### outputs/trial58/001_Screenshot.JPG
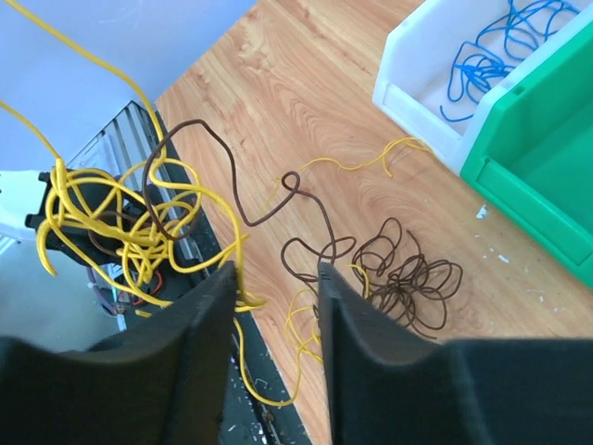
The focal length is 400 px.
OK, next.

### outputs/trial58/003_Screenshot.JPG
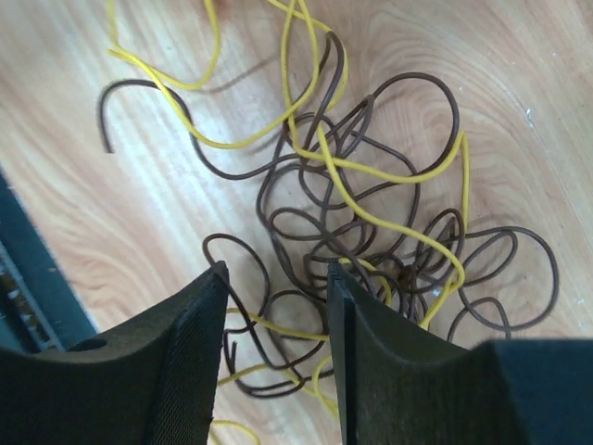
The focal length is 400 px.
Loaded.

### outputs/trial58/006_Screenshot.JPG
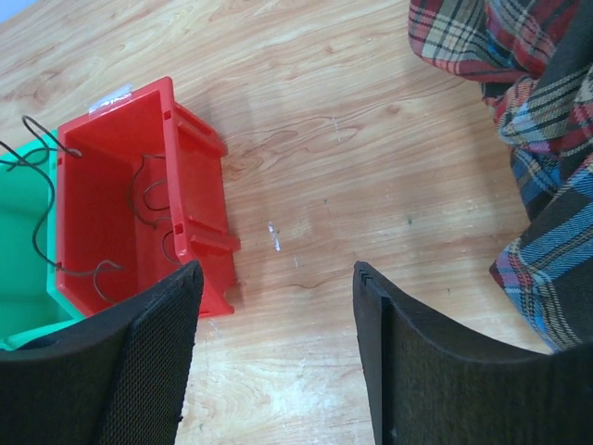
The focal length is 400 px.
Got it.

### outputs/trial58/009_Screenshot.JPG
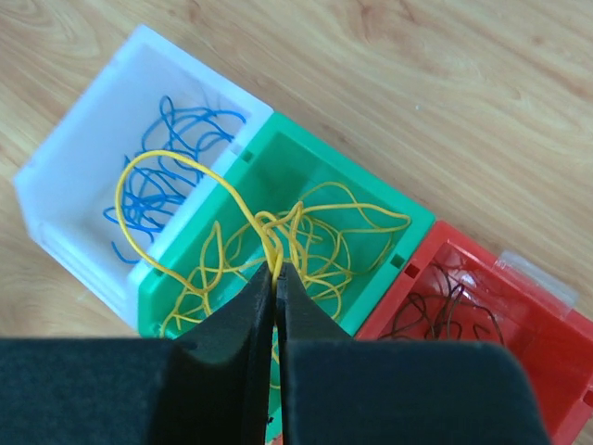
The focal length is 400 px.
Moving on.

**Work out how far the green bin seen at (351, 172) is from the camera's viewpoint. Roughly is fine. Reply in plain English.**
24 centimeters from the camera.

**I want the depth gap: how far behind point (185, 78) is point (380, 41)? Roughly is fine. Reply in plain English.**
That's about 5 centimeters.

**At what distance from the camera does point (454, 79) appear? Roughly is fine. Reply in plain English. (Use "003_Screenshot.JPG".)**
Looks like 15 centimeters.

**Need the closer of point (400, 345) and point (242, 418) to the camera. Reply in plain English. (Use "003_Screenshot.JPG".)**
Point (400, 345) is nearer.

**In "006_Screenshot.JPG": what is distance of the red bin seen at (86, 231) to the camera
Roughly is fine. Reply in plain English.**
It's about 33 centimeters away.

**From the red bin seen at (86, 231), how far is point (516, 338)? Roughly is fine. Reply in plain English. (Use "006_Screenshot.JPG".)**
About 32 centimeters apart.

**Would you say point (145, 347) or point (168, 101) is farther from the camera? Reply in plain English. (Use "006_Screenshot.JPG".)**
The more distant is point (168, 101).

